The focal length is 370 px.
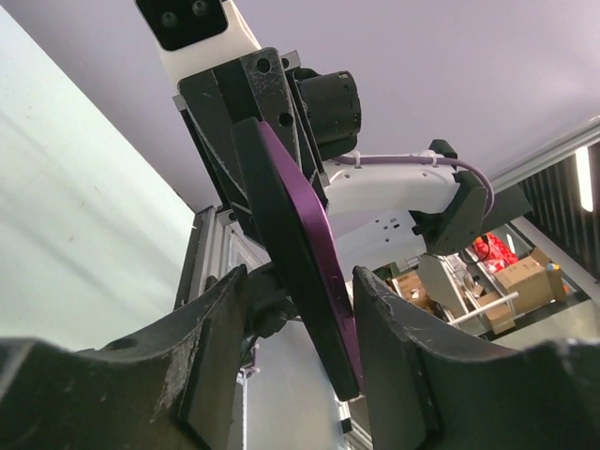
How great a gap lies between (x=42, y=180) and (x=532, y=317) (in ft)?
15.118

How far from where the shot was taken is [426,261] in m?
1.129

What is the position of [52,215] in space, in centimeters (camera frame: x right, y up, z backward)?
(-27.5, 1.4, -39.8)

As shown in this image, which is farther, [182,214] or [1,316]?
[182,214]

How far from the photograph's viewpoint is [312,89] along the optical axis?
0.975 feet

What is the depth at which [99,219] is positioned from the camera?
1.518ft

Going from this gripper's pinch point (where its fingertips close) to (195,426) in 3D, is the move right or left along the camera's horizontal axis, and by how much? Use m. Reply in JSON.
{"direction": "left", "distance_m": 0.021}

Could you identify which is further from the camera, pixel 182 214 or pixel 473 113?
pixel 473 113

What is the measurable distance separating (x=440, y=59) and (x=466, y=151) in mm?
217

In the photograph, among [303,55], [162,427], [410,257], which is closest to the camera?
[162,427]

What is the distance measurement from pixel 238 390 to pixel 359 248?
10.99 inches

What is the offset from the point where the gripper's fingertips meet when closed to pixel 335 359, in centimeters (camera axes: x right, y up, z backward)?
(1.6, -4.1, -1.4)

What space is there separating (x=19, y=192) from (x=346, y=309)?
0.392 meters

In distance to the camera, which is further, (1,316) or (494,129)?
(494,129)

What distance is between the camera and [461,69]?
0.708m

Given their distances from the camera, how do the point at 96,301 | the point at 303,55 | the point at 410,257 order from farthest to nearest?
1. the point at 303,55
2. the point at 410,257
3. the point at 96,301

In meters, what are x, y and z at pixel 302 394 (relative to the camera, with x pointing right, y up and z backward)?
(-0.002, -0.339, -0.743)

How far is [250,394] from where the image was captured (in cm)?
57.2

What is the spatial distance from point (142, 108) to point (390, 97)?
471mm

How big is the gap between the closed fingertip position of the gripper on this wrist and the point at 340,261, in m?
0.357

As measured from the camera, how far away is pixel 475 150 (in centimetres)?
81.1

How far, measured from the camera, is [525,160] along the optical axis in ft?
2.699

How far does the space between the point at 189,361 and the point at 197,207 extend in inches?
29.86

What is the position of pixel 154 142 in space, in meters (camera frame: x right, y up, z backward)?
(-0.287, 0.166, -0.703)

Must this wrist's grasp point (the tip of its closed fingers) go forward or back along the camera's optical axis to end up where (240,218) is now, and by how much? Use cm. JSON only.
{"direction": "forward", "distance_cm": 8.8}

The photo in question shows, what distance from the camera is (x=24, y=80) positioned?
46.3 cm

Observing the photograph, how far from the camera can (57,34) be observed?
0.581 meters
